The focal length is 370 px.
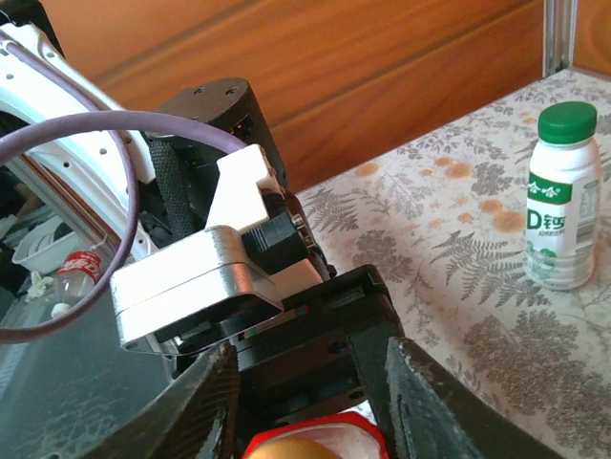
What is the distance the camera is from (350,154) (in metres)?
0.806

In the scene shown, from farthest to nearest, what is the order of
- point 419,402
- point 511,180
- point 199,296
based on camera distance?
point 511,180, point 199,296, point 419,402

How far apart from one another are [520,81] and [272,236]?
891mm

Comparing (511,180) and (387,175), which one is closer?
(511,180)

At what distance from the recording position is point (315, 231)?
0.647 m

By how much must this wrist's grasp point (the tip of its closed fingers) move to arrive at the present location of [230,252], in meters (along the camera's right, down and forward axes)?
(-0.023, -0.027, 0.008)

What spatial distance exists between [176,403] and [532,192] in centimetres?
37.5

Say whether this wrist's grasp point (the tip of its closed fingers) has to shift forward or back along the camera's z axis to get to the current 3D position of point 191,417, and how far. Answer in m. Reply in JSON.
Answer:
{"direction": "back", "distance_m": 0.032}

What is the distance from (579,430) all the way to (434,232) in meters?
0.286

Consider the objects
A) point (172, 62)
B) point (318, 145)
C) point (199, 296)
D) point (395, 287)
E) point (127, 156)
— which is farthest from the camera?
point (318, 145)

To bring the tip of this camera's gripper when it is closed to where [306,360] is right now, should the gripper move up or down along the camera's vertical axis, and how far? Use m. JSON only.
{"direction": "down", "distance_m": 0.019}

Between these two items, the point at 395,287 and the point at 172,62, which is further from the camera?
the point at 172,62

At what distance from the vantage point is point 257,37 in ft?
2.083

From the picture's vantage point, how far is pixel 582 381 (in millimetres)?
337

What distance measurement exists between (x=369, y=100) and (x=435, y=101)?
148mm

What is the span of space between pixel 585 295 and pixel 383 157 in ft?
1.417

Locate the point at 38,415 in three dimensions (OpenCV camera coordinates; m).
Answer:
(-0.410, 0.278, 0.562)

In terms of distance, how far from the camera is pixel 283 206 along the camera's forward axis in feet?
0.406

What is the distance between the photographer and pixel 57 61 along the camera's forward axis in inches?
11.26

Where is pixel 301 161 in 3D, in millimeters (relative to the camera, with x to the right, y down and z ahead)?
(-12, -152, 790)

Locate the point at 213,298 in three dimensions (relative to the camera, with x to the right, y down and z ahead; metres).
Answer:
(-0.025, 0.017, 0.099)

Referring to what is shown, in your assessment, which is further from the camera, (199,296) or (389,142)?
(389,142)

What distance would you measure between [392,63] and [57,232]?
2.904 feet

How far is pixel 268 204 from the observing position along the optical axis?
121 millimetres

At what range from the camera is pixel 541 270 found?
1.299ft

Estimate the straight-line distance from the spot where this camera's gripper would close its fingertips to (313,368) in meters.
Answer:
0.061

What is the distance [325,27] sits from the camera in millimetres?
649
